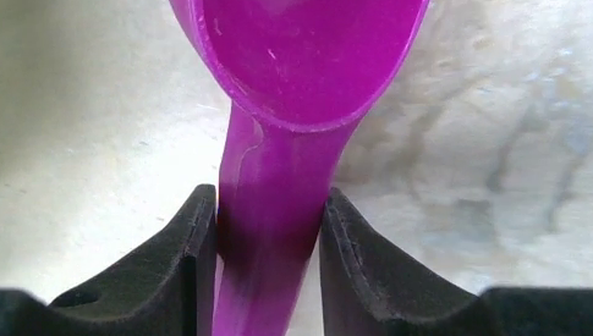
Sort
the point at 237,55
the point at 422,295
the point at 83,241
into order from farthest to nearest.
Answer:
the point at 83,241 > the point at 237,55 > the point at 422,295

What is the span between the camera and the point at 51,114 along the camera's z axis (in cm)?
18.7

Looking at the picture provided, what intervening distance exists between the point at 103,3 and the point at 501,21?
0.122 m

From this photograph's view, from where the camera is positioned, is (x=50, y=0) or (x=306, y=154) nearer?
(x=306, y=154)

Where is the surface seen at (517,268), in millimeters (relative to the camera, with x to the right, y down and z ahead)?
(70, 32, 172)

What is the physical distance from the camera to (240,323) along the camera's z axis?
5.98 inches

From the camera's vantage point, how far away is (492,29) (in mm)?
148

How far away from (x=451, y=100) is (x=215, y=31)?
8.2 centimetres

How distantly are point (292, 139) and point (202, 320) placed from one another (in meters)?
0.044

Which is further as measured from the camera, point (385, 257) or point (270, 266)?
point (270, 266)

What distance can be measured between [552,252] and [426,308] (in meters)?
0.114

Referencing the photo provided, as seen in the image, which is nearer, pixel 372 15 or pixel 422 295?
pixel 422 295

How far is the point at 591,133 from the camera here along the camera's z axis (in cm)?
15.3

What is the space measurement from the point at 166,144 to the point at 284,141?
78mm

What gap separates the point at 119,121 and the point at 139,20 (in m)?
0.037

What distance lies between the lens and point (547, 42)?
0.147 meters

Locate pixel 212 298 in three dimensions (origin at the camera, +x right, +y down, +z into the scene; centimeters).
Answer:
(-2.2, 3.4, 13.8)

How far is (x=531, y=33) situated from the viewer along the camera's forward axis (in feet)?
0.481

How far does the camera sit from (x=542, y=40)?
0.481ft

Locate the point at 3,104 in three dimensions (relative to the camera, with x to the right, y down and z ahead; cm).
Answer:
(-10.8, -2.3, 18.9)

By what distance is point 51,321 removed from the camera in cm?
4.1

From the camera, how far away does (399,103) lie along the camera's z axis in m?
0.161

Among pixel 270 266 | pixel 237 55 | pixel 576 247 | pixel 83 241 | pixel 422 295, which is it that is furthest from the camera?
pixel 83 241
